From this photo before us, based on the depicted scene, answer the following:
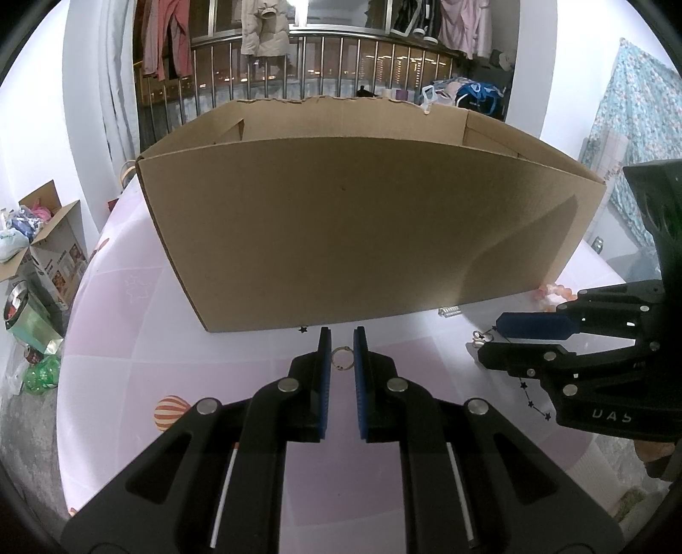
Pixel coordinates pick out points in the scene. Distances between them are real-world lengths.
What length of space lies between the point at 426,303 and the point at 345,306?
0.055 m

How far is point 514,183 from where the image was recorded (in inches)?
4.13

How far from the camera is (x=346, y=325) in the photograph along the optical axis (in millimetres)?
162

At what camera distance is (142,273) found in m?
0.184

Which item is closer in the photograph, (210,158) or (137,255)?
(210,158)

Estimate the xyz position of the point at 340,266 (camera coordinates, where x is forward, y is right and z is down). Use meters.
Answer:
(0.127, -0.001, -0.003)

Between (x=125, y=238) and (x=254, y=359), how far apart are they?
23.1 centimetres

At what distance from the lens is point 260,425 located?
0.059 m

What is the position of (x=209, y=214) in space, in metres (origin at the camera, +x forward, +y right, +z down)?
(0.095, -0.054, -0.024)

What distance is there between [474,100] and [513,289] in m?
1.649

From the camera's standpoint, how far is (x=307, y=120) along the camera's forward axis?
25.8 centimetres

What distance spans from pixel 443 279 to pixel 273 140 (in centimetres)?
12.2

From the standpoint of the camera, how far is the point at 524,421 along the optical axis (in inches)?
4.29

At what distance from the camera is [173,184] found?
0.082 metres

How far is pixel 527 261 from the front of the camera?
0.155 m

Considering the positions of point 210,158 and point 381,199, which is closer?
point 210,158

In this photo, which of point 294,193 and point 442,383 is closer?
point 294,193
